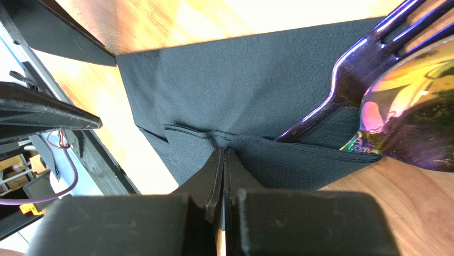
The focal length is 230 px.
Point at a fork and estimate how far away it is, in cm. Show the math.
Pixel: (369, 58)
Edges: (345, 52), (374, 80)
Apparent size = sqrt((374 - 345)^2 + (80 - 52)^2) = 40 px
Actual size ≈ 1.4 cm
Depth = focal length * actual size / apparent size = 230 * 1.4 / 40 = 8.1 cm
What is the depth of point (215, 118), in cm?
14.6
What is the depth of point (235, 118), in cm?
13.4
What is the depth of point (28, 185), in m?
3.182
